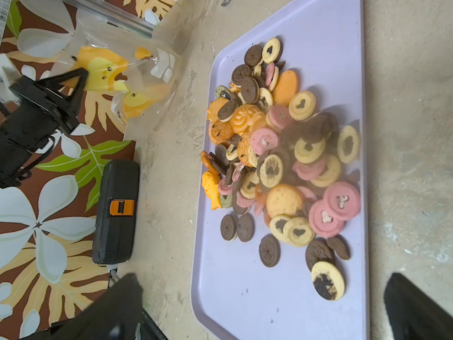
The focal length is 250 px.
> How far across, left or right, is the tray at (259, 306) from the jaws? Use a full sentence.
Lining my fingers up with the tray takes a sideways move of 0.4 centimeters to the left.
> How far must you still advance to be level with the tray? Use a full sentence.
The remaining forward travel before the fingers are even with the tray is 11.3 centimeters.
